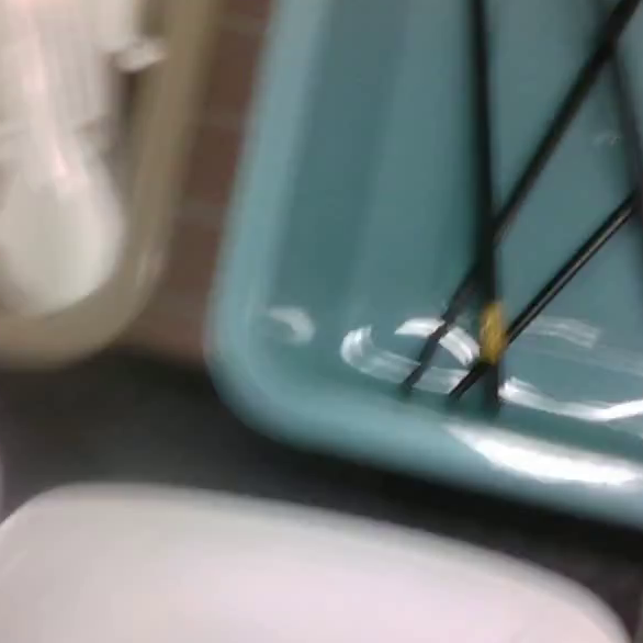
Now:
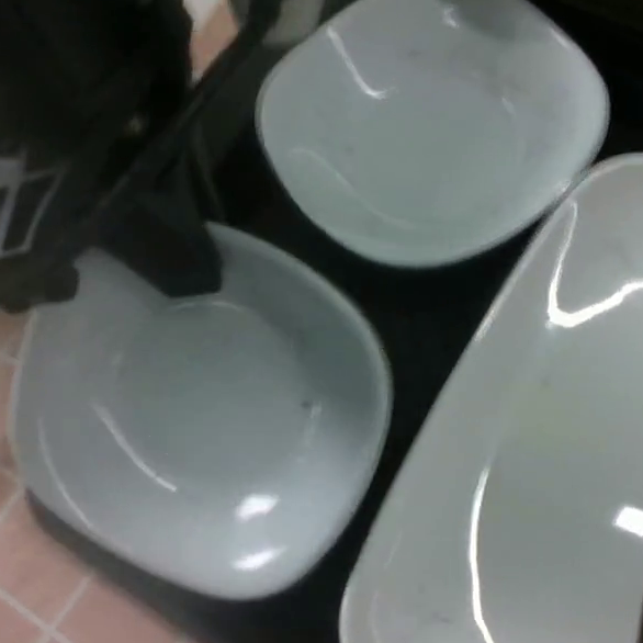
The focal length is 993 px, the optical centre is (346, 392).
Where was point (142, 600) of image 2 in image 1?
out of view
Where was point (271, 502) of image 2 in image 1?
out of view
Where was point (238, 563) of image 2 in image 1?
out of view
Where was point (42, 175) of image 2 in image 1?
out of view
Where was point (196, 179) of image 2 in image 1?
out of view
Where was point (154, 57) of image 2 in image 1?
moved
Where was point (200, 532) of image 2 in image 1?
out of view
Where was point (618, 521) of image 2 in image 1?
out of view
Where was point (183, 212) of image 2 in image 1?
out of view
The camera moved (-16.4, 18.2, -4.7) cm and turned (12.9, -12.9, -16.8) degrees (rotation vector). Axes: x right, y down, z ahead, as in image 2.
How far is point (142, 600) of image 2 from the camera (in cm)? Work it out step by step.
In image 1: out of view, so can't triangulate
Depth ~ 38.3 cm
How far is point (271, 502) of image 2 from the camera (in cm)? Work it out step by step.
In image 1: out of view, so can't triangulate
Depth ~ 38.4 cm
